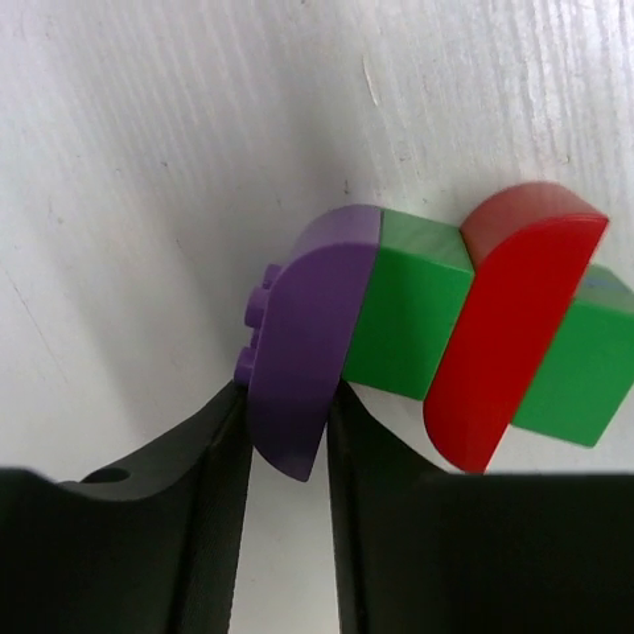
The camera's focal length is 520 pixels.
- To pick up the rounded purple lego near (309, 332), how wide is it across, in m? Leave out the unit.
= 0.024
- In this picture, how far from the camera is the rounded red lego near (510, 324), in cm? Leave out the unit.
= 10.4
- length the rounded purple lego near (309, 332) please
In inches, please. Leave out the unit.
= 2.4
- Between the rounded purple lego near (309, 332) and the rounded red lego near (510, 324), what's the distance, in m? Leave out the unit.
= 0.041
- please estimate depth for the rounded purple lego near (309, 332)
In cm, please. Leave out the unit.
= 11.0
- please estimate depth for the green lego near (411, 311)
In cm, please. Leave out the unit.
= 10.6
